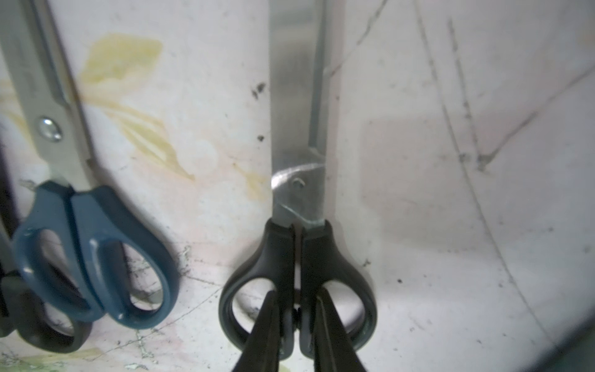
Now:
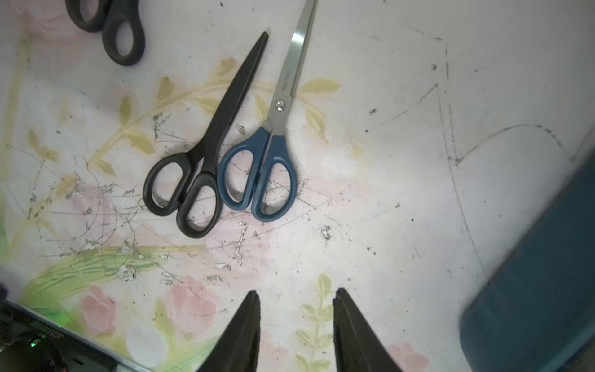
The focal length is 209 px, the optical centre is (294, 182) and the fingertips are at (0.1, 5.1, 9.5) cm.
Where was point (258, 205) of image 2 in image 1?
[126, 306]
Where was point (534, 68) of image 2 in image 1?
out of view
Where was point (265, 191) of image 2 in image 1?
[132, 276]
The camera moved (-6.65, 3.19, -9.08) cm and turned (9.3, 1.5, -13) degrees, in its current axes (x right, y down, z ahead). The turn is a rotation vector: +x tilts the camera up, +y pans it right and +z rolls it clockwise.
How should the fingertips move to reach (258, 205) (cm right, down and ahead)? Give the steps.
In image 1: (126, 306)
Lens distortion: small
Without the rotation = (126, 306) rotated by (-9.3, -1.5, 13) degrees = (67, 311)
Parallax in x = 67 - 258 = -191 px
Pixels from centre = 67 - 294 = -227 px
Depth = (focal length * move right - pixels from centre * move ahead) / parallax = (209 * (-6.65) - (-227) * (-9.08)) / (-191) = (-1389.85 - 2061.16) / (-191) = -3451.01 / (-191) = 18.1 cm
Right of the camera = (x - centre x) * depth / focal length = (258 - 294) * 18.1 / 209 = -3.1 cm
Down from the camera = (y - centre y) * depth / focal length = (205 - 182) * 18.1 / 209 = 2.0 cm
From the fingertips = (right, down, depth) - fingertips = (-3.1, 2.0, 18.1) - (0.1, 5.1, 9.5) = (-3.2, -3.1, 8.6) cm
Would the fingertips close on that exact spot? no
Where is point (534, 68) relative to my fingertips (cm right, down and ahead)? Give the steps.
In image 1: out of view, so can't triangulate
Depth ~ 13.6 cm
Right of the camera ~ 15.7 cm
Down from the camera ~ -6.9 cm
From the fingertips = (right, down, depth) - fingertips = (15.7, -6.9, 13.6) - (0.1, 5.1, 9.5) = (15.6, -12.0, 4.1) cm
Would the fingertips close on that exact spot? no
